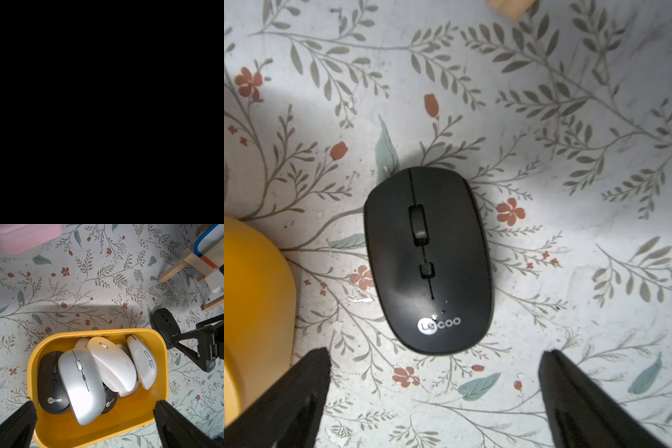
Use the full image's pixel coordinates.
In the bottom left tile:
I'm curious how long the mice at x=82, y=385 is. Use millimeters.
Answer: 106 mm
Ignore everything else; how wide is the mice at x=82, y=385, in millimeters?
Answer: 54 mm
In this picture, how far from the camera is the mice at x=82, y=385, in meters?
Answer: 0.177 m
